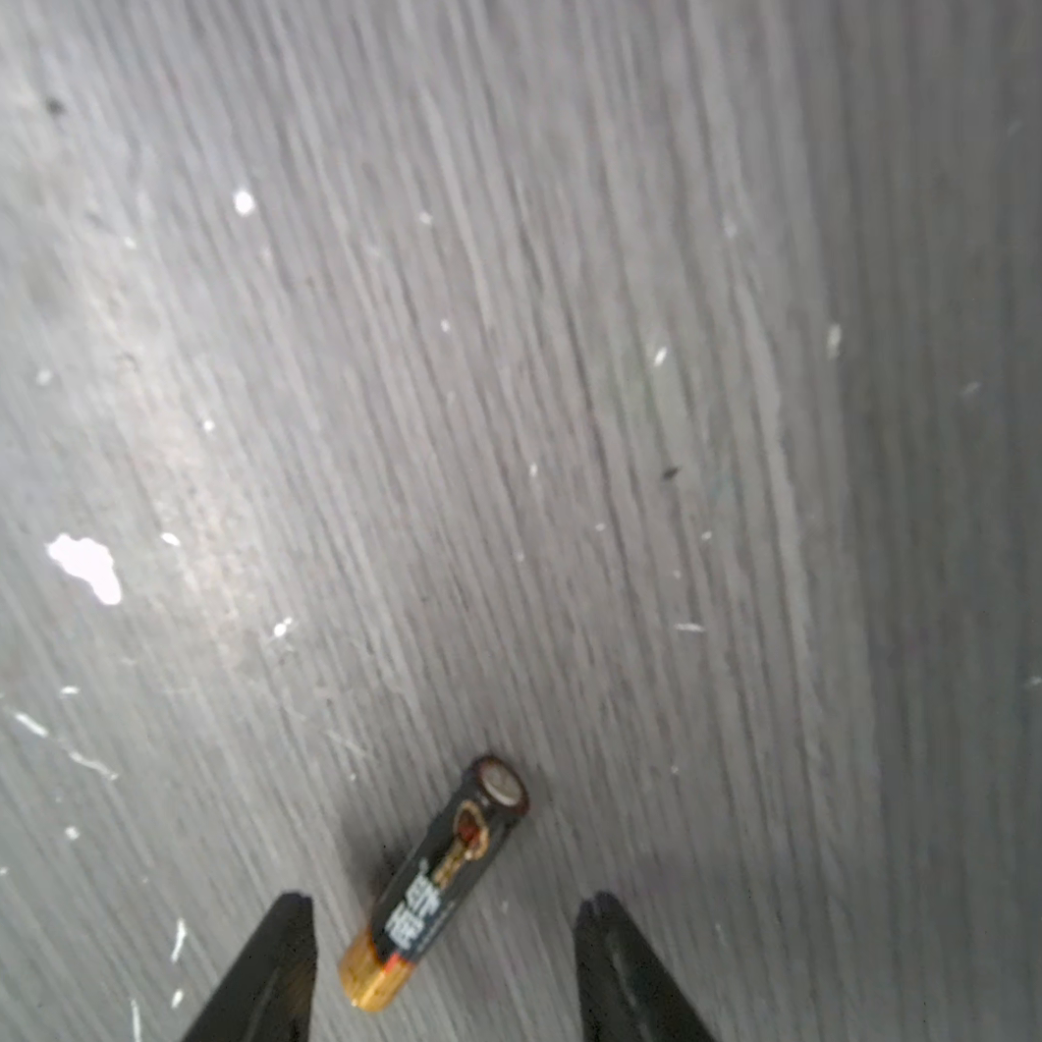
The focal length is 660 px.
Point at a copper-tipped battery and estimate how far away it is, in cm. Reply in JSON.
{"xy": [488, 805], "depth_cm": 9.1}
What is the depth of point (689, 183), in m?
0.072
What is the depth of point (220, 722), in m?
0.099
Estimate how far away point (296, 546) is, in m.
0.088
